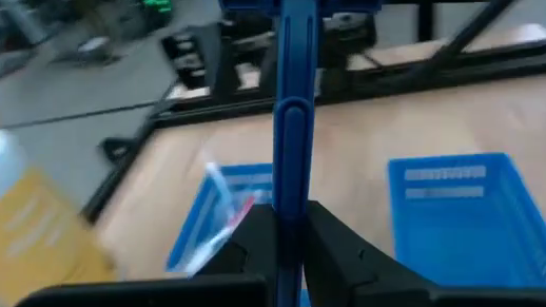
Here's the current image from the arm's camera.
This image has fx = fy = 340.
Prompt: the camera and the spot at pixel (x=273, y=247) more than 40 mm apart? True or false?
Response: true

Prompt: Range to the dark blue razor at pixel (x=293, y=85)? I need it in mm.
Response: 86 mm

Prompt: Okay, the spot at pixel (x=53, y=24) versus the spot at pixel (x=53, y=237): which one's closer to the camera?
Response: the spot at pixel (x=53, y=237)

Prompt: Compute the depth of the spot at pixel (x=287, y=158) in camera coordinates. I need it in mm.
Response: 89 mm

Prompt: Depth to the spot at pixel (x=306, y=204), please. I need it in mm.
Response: 94 mm

